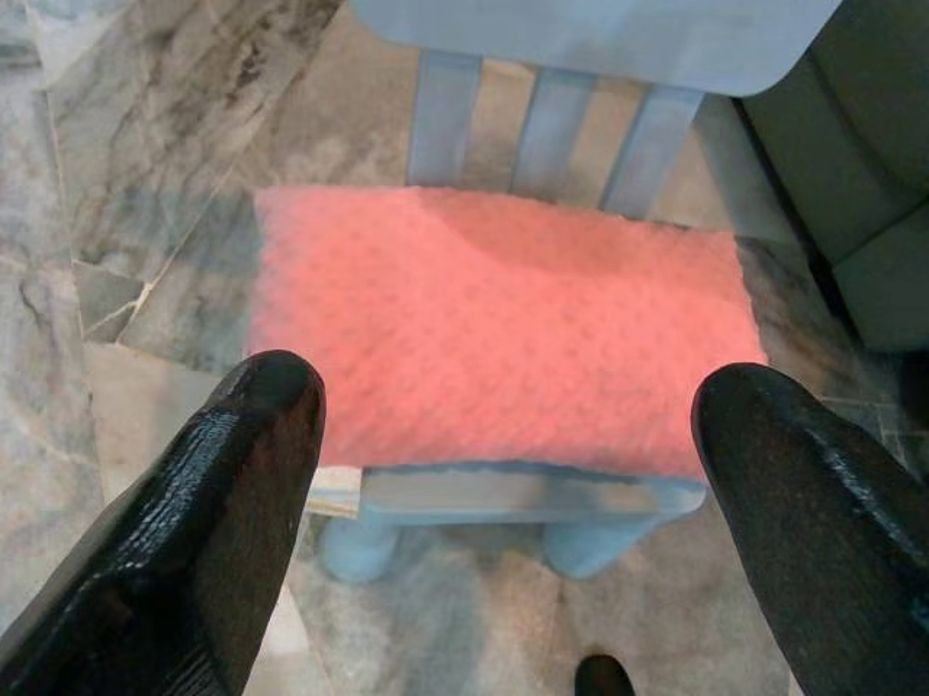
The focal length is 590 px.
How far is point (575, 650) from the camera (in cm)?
68.2
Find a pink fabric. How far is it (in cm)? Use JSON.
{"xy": [472, 325], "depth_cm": 40.7}
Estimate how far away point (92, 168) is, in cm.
83.3
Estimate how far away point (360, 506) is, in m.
0.424
